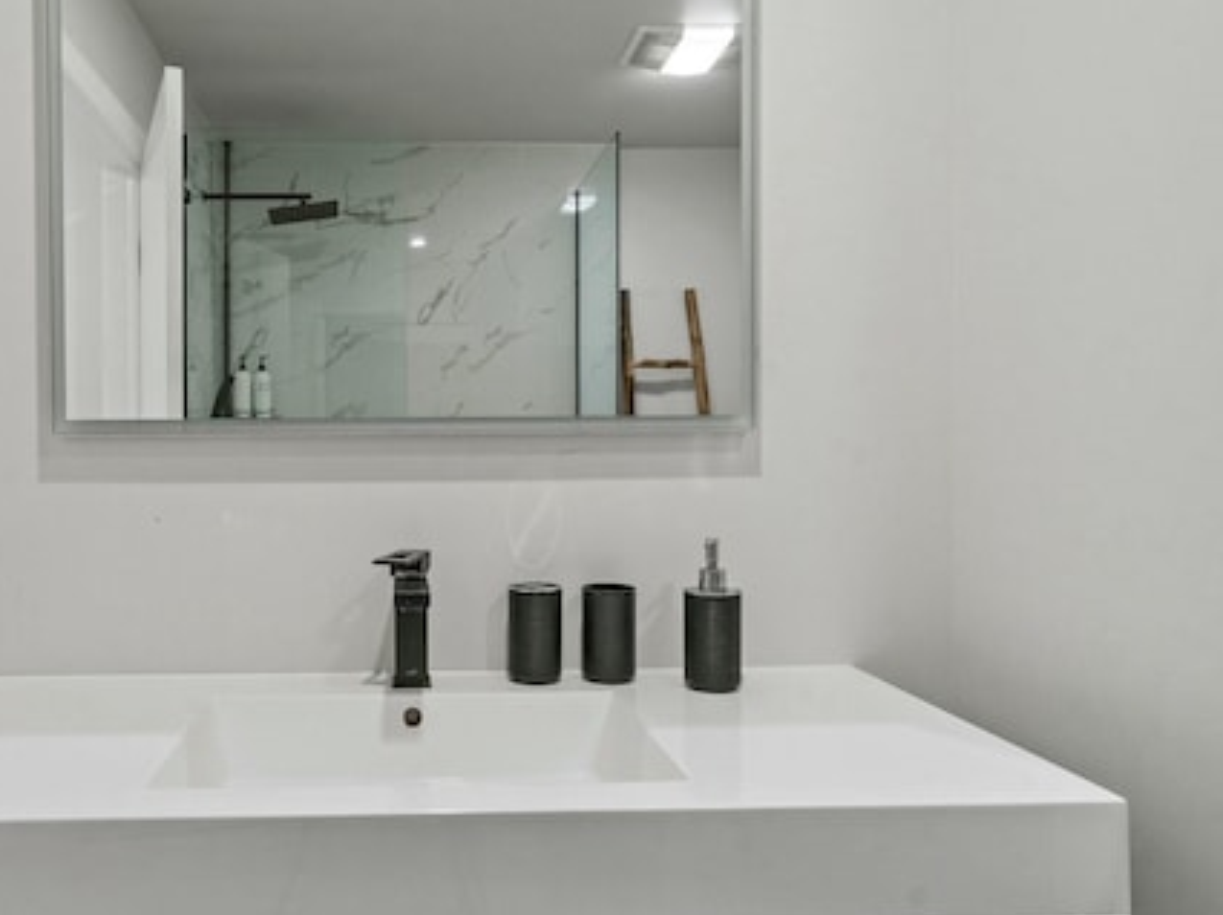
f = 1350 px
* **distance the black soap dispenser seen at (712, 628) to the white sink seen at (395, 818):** 57 cm
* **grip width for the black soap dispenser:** 6 cm
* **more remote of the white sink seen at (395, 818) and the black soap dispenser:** The black soap dispenser
